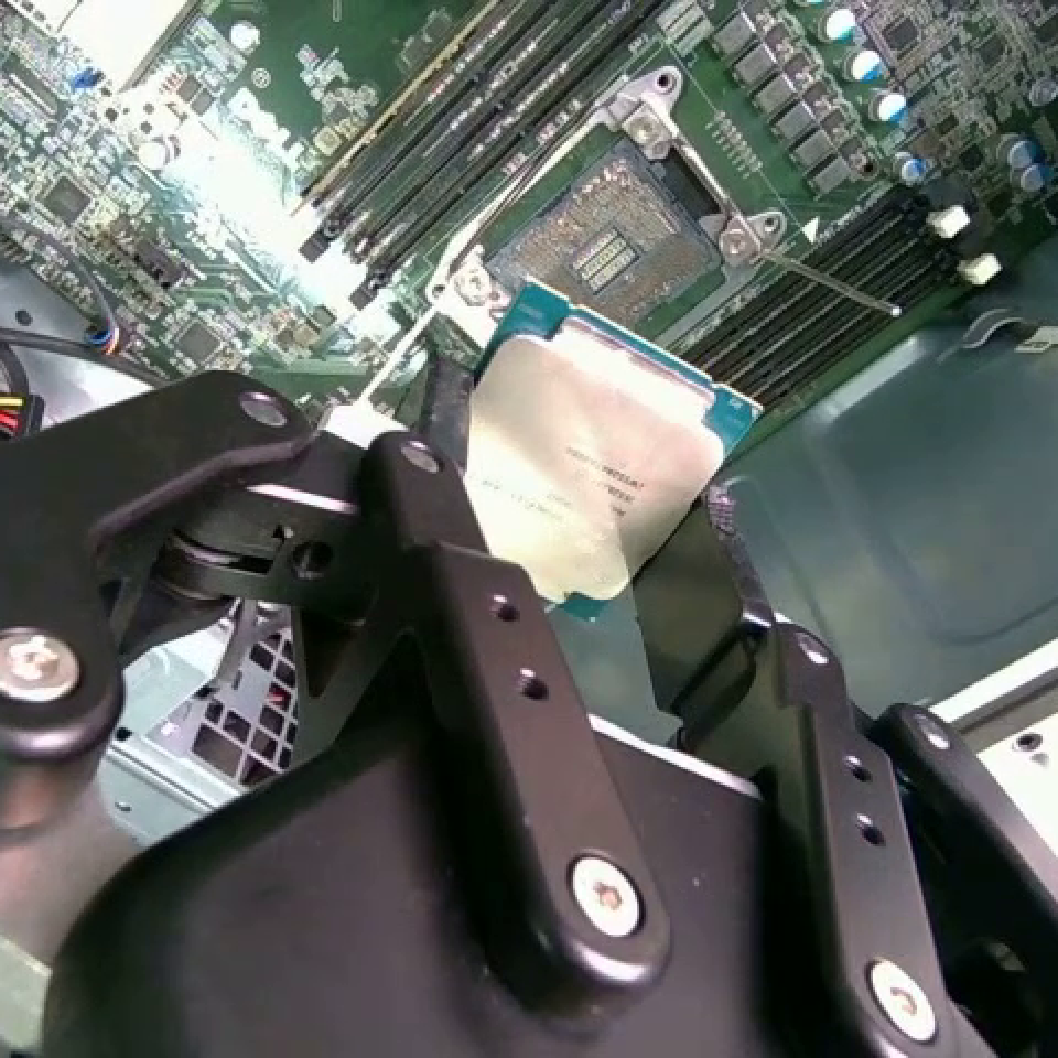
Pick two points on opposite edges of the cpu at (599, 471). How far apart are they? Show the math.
Real span ≈ 4.2 cm
Edges: (470, 398), (681, 517)
Span in pixels = √((681 − 470)² + (517 − 398)²) = 242 px
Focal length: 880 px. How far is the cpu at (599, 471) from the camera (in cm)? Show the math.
Depth = focal length × real span ÷ span in pixels = 880 × 4.2 ÷ 242 = 15.3 cm
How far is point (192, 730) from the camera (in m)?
0.310
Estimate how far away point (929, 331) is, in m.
0.295
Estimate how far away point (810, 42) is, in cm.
24.9
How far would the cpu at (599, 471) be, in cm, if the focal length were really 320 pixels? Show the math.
Depth = focal length × real span ÷ span in pixels = 320 × 4.2 ÷ 242 = 5.6 cm
